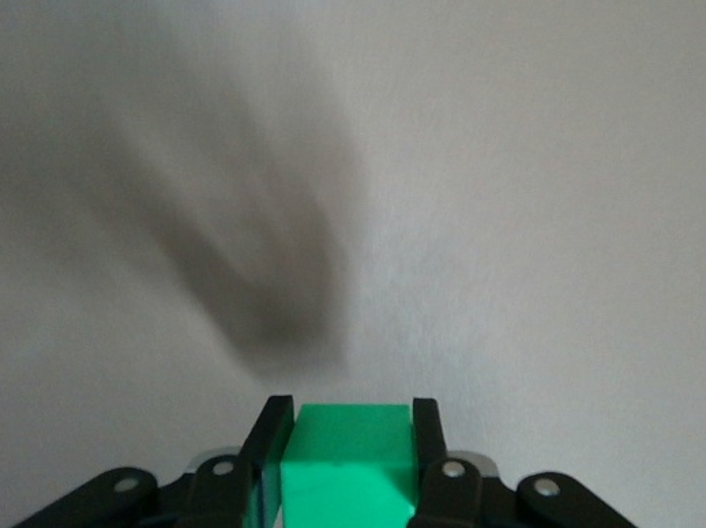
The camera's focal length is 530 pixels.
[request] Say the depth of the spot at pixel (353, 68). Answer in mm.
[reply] 178
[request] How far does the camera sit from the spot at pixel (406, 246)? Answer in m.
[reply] 0.205
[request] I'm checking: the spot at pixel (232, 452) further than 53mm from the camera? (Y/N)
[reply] Y
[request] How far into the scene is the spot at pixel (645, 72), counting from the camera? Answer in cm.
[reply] 19.2
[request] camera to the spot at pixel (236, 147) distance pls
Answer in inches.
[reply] 7.2
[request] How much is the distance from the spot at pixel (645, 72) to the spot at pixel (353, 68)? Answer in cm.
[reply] 11.3
